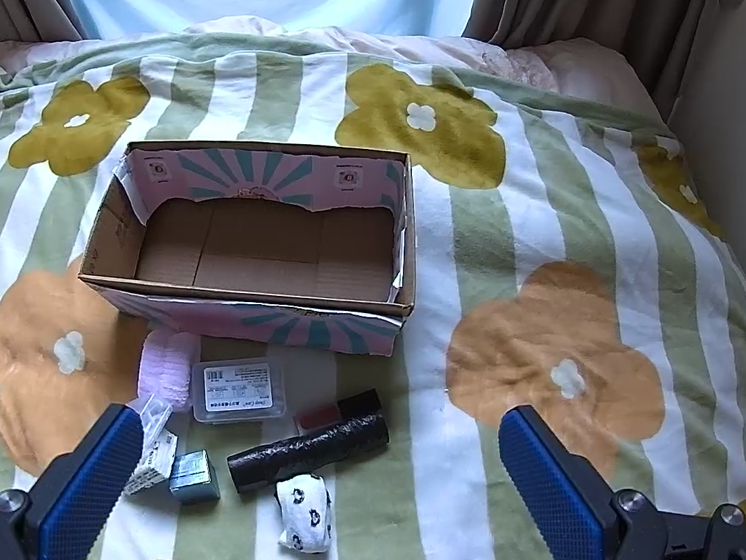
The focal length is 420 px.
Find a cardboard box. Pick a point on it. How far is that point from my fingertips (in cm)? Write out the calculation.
Where the fingertips would meet: at (322, 406), depth ~ 12.9 cm
Cardboard box: at (224, 239), depth ~ 49.0 cm
Forward = object depth - fingertip depth = 49.0 - 12.9 = 36.1 cm
Right of the fingertips ~ -11.3 cm
Down from the fingertips ~ -9.6 cm
Distance = sqrt(forward**2 + right**2 + down**2) = sqrt(36.1**2 + (-11.3)**2 + (-9.6)**2) = 39.0 cm
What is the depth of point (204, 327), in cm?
42.3
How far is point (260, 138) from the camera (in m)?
0.546
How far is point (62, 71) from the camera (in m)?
0.698
